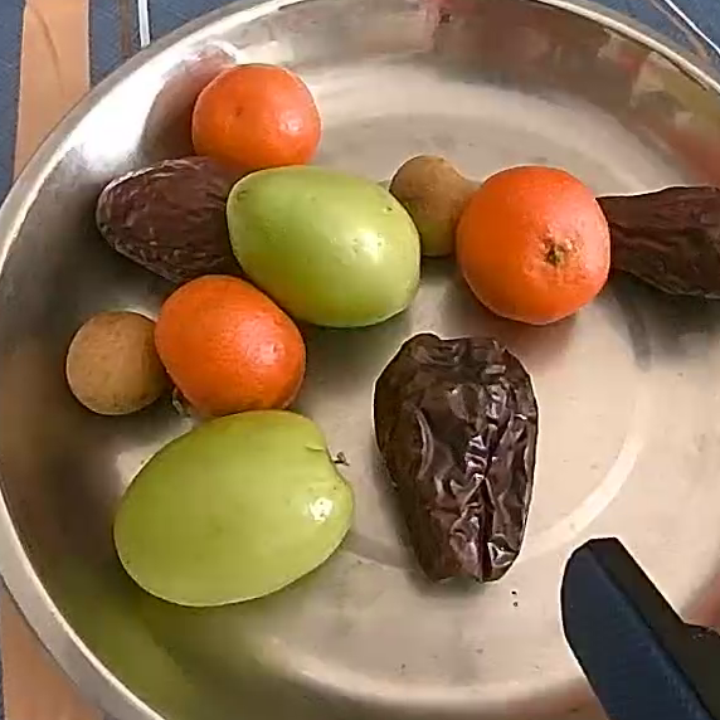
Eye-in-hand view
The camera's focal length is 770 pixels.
Prompt: How wide does the large green fruit near <241, 504> measure? In cm, please. Just the number.
Response: 4.8

